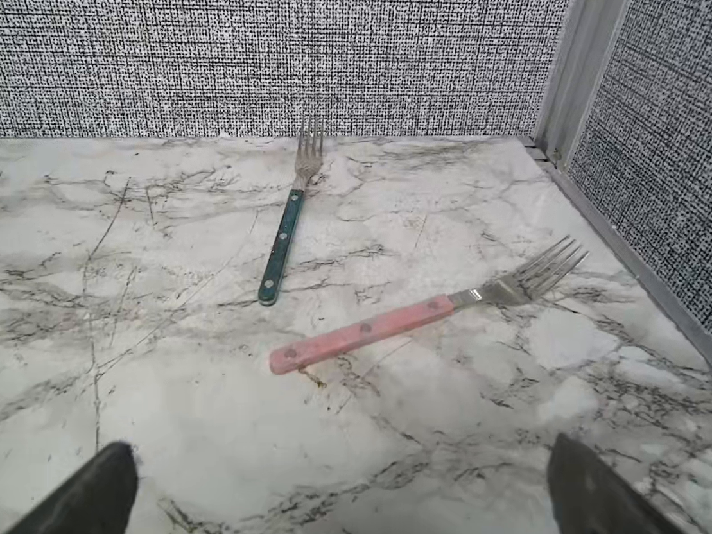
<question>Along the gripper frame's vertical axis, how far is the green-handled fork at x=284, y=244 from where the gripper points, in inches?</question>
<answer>2.5 down</answer>
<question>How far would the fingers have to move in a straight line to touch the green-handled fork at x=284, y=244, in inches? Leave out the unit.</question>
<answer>8.9</answer>
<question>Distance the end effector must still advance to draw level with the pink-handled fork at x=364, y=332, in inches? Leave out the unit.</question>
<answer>5.6</answer>
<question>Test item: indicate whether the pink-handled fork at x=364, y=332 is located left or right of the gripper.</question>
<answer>right</answer>
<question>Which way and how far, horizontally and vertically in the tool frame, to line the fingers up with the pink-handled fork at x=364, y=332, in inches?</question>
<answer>0.4 right, 3.2 down</answer>
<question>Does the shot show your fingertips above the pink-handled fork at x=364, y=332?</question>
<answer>no</answer>
